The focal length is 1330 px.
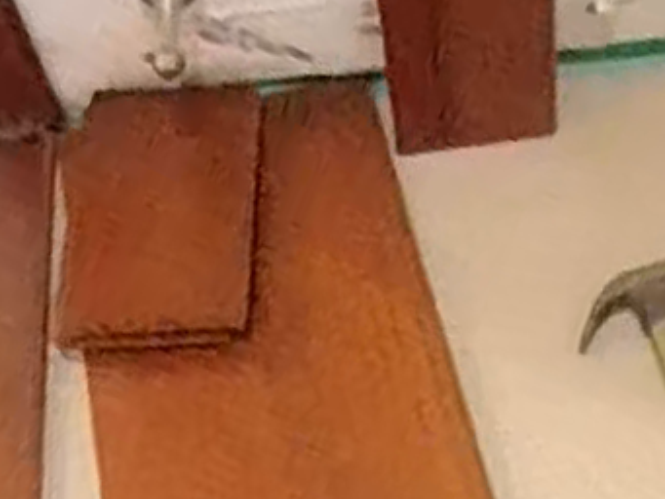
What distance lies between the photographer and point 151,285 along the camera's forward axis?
969 millimetres

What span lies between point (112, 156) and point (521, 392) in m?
0.36

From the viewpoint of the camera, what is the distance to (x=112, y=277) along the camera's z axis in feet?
3.21

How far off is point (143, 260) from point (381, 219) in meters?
0.18

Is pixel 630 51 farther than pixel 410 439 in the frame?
Yes

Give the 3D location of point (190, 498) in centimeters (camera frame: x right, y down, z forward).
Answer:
(-9.6, 16.8, 90.0)

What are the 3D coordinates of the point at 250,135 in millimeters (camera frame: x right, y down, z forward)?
(-63, -88, 1046)

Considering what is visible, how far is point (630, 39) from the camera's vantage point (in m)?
1.07

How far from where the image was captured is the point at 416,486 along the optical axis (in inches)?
35.36

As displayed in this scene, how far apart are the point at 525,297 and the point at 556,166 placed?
122mm

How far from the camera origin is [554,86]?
41.96 inches

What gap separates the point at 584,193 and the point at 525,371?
163 mm

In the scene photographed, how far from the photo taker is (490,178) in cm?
103.4

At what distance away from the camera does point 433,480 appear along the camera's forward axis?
898 millimetres

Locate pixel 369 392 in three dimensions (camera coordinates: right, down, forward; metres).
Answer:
(0.026, 0.101, 0.937)

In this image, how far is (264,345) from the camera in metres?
0.96

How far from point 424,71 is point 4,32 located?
320mm

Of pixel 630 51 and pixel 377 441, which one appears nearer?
pixel 377 441

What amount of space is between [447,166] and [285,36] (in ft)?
0.55

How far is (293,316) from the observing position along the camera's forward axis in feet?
3.17
